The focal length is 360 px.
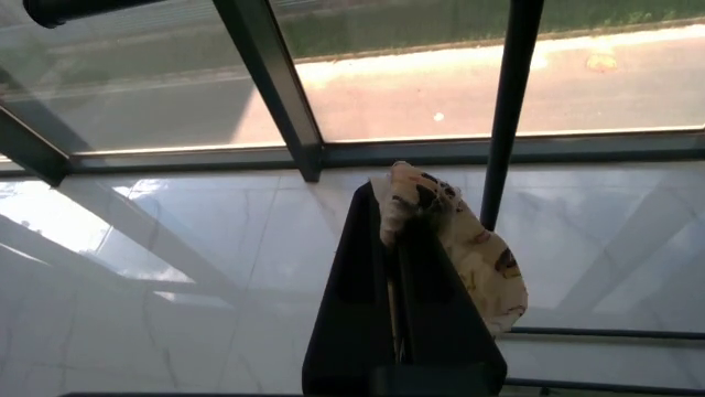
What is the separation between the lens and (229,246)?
4.570 feet

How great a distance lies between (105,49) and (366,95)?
38.47 inches

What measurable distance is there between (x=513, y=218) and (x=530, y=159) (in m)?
0.258

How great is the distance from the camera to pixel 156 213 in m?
1.567

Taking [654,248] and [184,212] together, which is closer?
[654,248]

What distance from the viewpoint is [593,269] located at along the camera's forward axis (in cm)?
111.0

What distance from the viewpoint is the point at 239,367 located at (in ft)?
3.699

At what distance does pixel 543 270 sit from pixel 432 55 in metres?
0.785

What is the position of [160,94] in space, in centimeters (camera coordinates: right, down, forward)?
(-78.2, -44.2, 148.5)

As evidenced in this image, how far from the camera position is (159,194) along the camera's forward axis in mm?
1624

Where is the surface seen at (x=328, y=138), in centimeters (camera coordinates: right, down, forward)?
(-8.7, -27.1, 157.3)

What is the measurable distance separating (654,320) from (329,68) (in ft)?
4.159

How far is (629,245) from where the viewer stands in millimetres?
1119

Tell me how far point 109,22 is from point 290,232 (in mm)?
944

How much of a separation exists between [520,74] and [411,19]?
3.015ft

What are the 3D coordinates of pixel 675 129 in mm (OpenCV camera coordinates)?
(1154, -252, 1256)

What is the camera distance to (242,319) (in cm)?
121.4

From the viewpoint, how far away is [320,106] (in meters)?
1.441

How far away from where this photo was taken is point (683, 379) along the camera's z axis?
0.941m
